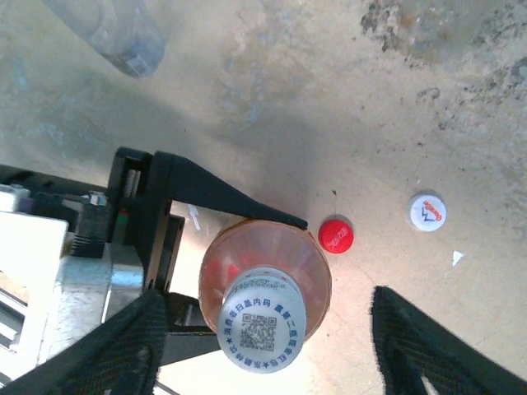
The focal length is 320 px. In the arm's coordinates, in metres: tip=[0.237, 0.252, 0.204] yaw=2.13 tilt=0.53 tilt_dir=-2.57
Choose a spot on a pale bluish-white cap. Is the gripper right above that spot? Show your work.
Pale bluish-white cap: at (262, 333)
Going straight down, the gripper lands at: (268, 297)
Error right in the picture: about -0.003 m
Error up in the picture: about -0.012 m
Picture right, in the arm's axes = (cos(yaw), sin(yaw)) = (cos(2.13), sin(2.13)) = (-0.531, 0.848)
Picture up, in the arm's axes = (-sin(yaw), cos(yaw)) = (-0.848, -0.531)
Move = error right * picture right + error up * picture up = -0.003 * (-0.531, 0.848) + (-0.012) * (-0.848, -0.531) = (0.012, 0.004) m
Target = tip + move = (0.237, 0.252) + (0.012, 0.004) = (0.249, 0.256) m
Distance to move = sqrt(0.012^2 + 0.004^2) = 0.013 m
Lined up (within 0.02 m)? 0.013 < 0.02, so yes
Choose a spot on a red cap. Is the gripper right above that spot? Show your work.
Red cap: at (336, 235)
Going straight down, the gripper lands at: (268, 297)
Error right in the picture: about 0.057 m
Error up in the picture: about 0.006 m
Picture right, in the arm's axes = (cos(yaw), sin(yaw)) = (cos(2.13), sin(2.13)) = (-0.531, 0.848)
Picture up, in the arm's axes = (-sin(yaw), cos(yaw)) = (-0.848, -0.531)
Move = error right * picture right + error up * picture up = 0.057 * (-0.531, 0.848) + 0.006 * (-0.848, -0.531) = (-0.035, 0.045) m
Target = tip + move = (0.237, 0.252) + (-0.035, 0.045) = (0.202, 0.297) m
Distance to move = sqrt((-0.035)^2 + 0.045^2) = 0.057 m
Lined up (within 0.02 m)? 0.057 >= 0.02, so no
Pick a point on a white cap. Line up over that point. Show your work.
White cap: at (426, 211)
Going straight down, the gripper lands at: (268, 297)
Error right in the picture: about 0.135 m
Error up in the picture: about 0.026 m
Picture right, in the arm's axes = (cos(yaw), sin(yaw)) = (cos(2.13), sin(2.13)) = (-0.531, 0.848)
Picture up, in the arm's axes = (-sin(yaw), cos(yaw)) = (-0.848, -0.531)
Move = error right * picture right + error up * picture up = 0.135 * (-0.531, 0.848) + 0.026 * (-0.848, -0.531) = (-0.094, 0.101) m
Target = tip + move = (0.237, 0.252) + (-0.094, 0.101) = (0.143, 0.353) m
Distance to move = sqrt((-0.094)^2 + 0.101^2) = 0.138 m
Lined up before moving (within 0.02 m)? 0.138 >= 0.02, so no
